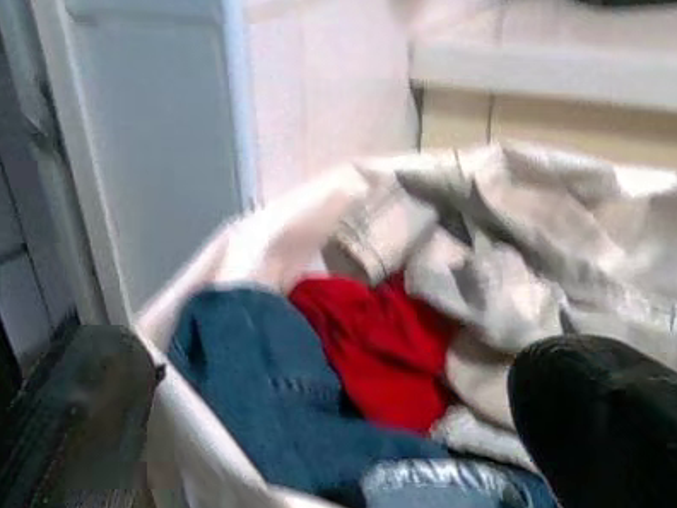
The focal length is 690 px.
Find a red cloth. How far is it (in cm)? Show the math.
Location: (383, 337)
Opposite edges: (309, 279), (450, 404)
Apparent size = sqrt((450 - 309)^2 + (404 - 279)^2) = 188 px
Actual size: about 11.5 cm
Distance = focal length * actual size / apparent size = 690 * 11.5 / 188 = 42.2 cm
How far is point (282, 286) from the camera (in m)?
0.455
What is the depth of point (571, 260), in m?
0.372
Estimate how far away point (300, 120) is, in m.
0.455
